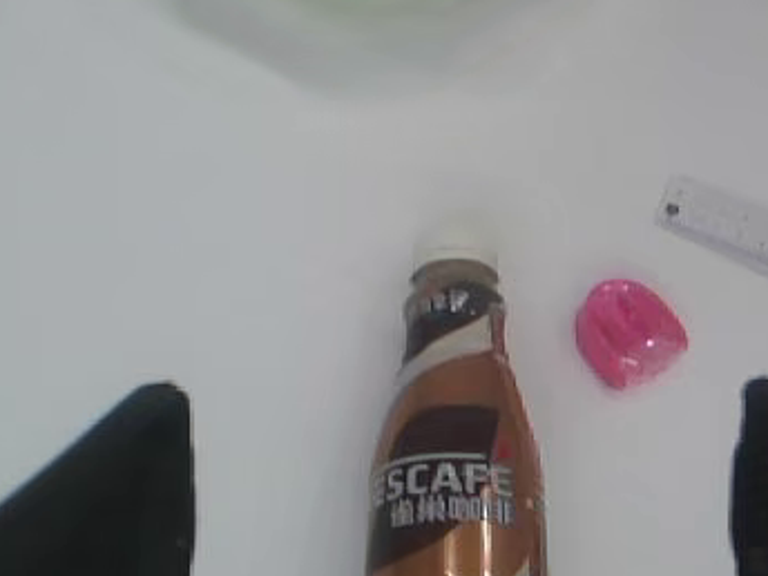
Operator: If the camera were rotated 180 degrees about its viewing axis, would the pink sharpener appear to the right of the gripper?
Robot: No.
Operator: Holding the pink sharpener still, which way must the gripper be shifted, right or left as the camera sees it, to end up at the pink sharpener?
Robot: Right.
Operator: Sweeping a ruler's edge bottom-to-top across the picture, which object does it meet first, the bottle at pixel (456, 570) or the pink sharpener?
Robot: The bottle.
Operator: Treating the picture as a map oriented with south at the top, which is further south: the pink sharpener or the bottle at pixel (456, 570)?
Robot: The pink sharpener.
